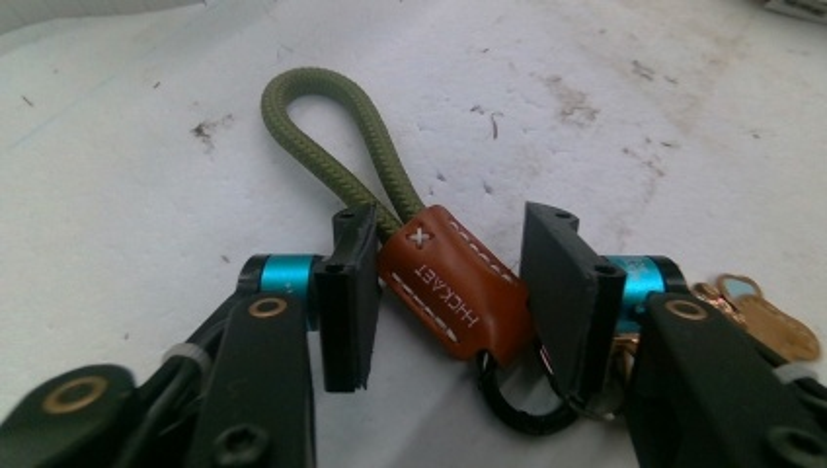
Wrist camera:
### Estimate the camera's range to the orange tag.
About 9.0 cm

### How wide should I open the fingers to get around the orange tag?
About 2.2 cm

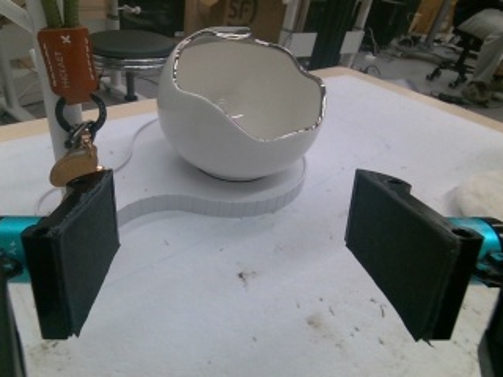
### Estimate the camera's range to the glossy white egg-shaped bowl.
About 32.9 cm

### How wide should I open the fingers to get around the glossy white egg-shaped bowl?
About 12.3 cm

